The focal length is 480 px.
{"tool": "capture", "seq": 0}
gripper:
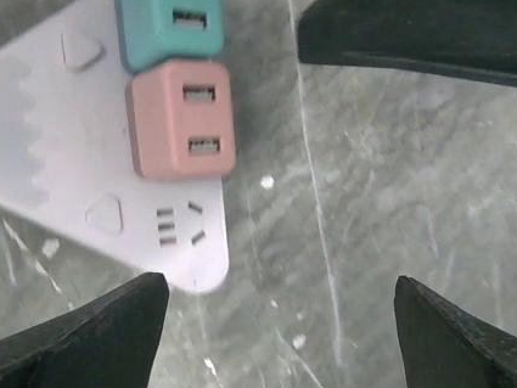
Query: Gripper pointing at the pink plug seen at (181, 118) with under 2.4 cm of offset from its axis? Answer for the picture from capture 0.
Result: no
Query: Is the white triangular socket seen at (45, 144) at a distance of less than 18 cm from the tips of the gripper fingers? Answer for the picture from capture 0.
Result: yes
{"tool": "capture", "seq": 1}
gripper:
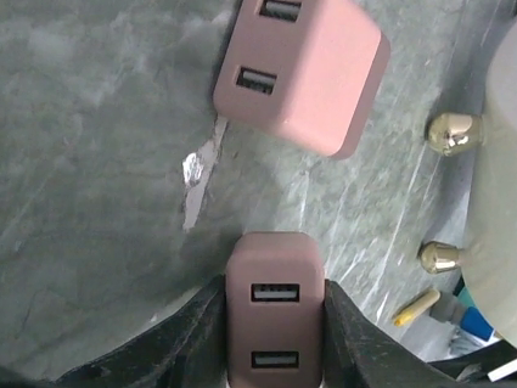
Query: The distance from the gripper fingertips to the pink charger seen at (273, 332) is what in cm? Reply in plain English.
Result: It's 1.9 cm.
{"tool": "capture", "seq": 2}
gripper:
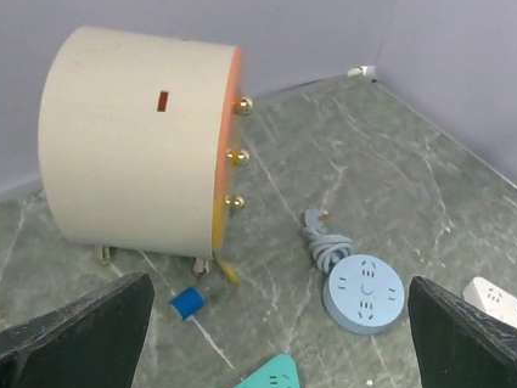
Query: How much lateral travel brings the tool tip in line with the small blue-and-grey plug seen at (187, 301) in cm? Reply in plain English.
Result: About 13.2 cm left, I think.
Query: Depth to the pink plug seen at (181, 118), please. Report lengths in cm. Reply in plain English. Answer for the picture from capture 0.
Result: About 16.1 cm.
